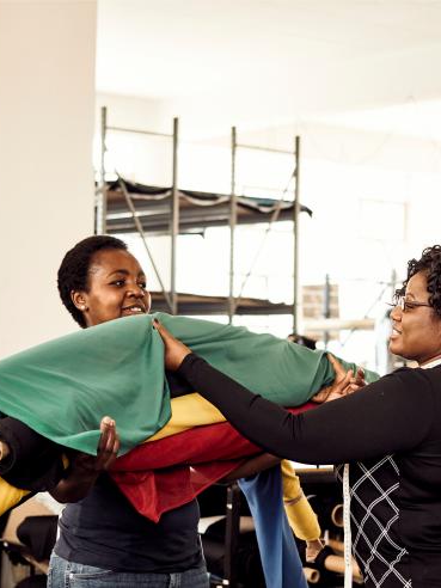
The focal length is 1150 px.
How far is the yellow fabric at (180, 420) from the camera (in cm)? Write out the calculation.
Edge pixels: (144, 442), (225, 420)
Actual size ≈ 15.5 cm
Size in pixels = √((225 - 144)² + (442 - 420)²) = 84 px
Depth = focal length × actual size / size in pixels = 1150 × 15.5 / 84 = 212.2 cm
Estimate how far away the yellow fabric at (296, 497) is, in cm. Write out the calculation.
Edge pixels: (281, 461), (318, 540)
Actual size ≈ 19.3 cm
Size in pixels = √((318 - 281)² + (540 - 461)²) = 87 px
Depth = focal length × actual size / size in pixels = 1150 × 19.3 / 87 = 255.1 cm
